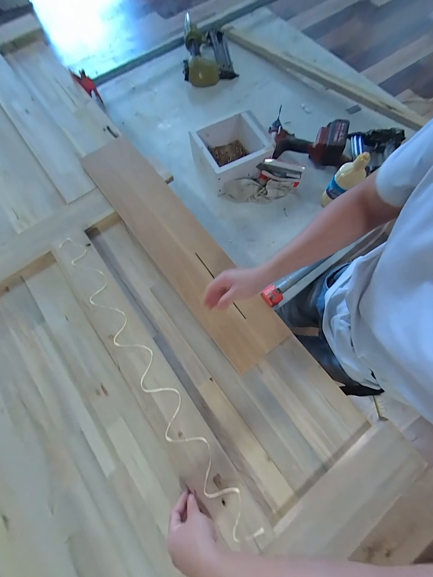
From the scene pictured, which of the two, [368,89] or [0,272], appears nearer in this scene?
[0,272]

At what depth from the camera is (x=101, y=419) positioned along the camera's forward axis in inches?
17.92

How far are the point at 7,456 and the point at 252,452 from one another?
506 mm

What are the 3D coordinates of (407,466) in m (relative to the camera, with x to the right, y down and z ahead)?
(0.374, 0.350, 0.406)

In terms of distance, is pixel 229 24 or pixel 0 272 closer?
pixel 0 272

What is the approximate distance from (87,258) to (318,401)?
640 mm

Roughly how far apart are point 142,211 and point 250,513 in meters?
0.70

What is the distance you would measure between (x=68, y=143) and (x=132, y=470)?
0.90m

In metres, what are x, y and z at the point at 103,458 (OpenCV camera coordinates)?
(-0.238, 0.358, 0.436)

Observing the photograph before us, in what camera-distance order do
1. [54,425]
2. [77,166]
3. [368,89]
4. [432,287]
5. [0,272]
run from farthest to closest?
1. [368,89]
2. [77,166]
3. [0,272]
4. [54,425]
5. [432,287]

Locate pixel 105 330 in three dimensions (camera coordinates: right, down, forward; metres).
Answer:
(-0.252, 0.095, 0.470)

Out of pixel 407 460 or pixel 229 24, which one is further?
pixel 229 24

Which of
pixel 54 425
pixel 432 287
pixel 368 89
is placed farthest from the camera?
pixel 368 89

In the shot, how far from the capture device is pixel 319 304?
544mm

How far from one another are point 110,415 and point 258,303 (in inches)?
16.31

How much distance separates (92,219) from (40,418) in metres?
0.49

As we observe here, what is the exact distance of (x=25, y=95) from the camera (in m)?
0.68

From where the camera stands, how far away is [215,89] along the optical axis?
2.641ft

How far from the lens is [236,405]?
1.510ft

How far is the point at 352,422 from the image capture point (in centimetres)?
44.8

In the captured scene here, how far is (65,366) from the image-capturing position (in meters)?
0.48

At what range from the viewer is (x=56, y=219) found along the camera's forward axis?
0.56 m

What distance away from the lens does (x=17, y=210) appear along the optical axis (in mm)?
591
